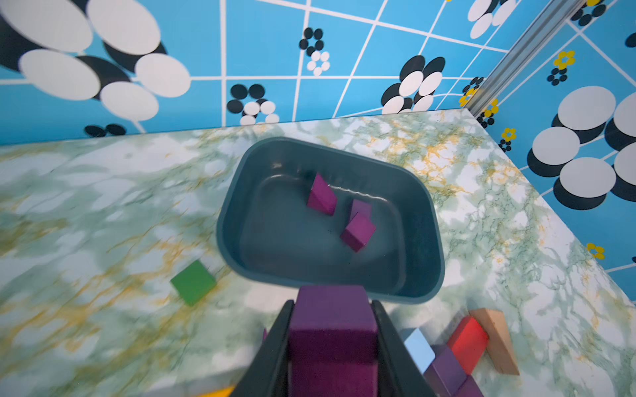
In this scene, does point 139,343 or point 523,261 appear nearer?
point 139,343

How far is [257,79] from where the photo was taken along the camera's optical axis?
0.329 m

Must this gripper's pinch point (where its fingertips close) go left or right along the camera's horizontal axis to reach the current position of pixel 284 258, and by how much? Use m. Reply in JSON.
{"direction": "left", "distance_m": 0.053}

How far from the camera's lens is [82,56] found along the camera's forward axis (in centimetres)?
23.5

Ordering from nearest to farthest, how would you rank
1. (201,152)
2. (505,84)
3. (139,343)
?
(139,343) → (201,152) → (505,84)

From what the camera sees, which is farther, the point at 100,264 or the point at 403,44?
the point at 403,44

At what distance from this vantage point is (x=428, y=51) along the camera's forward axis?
1.374ft

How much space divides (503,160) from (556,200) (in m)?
0.148

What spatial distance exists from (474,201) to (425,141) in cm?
14.2

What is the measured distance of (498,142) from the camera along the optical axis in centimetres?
59.4

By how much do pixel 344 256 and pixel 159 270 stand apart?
20.7 cm

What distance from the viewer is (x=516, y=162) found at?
565 millimetres

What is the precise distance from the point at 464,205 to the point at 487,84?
0.361 metres

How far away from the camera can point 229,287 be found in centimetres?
24.2

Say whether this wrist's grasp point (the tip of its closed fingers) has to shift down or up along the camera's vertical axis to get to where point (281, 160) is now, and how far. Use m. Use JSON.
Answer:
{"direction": "up", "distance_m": 0.084}

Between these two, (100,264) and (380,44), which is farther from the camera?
(380,44)

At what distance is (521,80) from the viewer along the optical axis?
1.739 feet

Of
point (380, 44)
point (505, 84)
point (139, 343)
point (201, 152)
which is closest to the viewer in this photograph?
point (139, 343)

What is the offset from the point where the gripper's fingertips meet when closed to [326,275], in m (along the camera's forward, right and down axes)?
(0.176, -0.003, 0.052)

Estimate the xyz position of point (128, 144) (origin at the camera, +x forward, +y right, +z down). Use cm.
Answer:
(29.4, -26.5, -5.1)

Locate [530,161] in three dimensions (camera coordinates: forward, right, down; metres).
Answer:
(0.539, 0.487, -0.053)

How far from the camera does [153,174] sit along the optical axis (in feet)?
0.927

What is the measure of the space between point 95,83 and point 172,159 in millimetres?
106

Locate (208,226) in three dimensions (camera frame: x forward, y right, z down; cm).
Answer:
(26.7, -14.5, 4.6)

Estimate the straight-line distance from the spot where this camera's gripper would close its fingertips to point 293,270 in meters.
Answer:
0.180

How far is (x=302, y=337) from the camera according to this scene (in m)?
0.073
